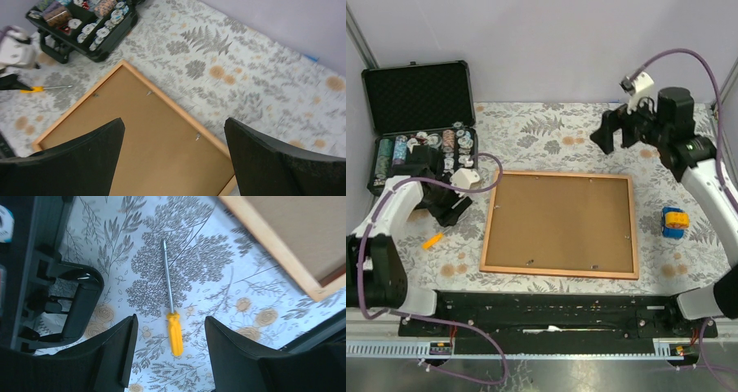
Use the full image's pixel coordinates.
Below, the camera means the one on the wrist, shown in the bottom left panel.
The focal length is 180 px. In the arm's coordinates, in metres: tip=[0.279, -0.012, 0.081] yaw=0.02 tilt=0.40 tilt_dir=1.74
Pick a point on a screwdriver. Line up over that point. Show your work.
Screwdriver: at (176, 339)
Spot straight below the gripper: (175, 282)
Offset right in the image: about 0.002 m
Offset up in the image: about -0.078 m
Image right, in the arm's axes = (cos(yaw), sin(yaw)) = (cos(0.02), sin(0.02)) = (1.000, 0.020)
Image up, in the arm's axes = (-sin(yaw), cos(yaw)) = (-0.020, 1.000)
Move = offset right * image right + offset up * image up = 0.002 * (1.000, 0.020) + (-0.078) * (-0.020, 1.000) = (0.004, -0.078) m
New position = tip + move = (0.279, -0.012) + (0.004, -0.078) = (0.283, -0.090) m
Distance to move = sqrt(0.004^2 + (-0.078)^2) = 0.078 m
Lined up before the move (within 0.02 m)? 0.078 >= 0.02, so no
